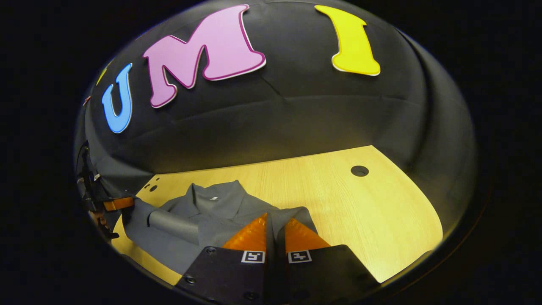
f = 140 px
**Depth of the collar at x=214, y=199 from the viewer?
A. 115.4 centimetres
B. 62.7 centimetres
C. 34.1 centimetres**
C.

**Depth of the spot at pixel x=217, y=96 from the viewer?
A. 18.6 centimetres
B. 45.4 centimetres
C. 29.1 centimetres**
C.

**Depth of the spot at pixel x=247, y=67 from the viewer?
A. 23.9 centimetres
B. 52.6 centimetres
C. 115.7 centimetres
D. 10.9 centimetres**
A.

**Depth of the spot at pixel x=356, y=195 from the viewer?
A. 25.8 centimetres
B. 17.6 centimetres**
A.

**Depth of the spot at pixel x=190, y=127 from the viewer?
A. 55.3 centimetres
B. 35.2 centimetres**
B.

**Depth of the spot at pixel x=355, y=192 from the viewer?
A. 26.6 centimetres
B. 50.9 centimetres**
A.

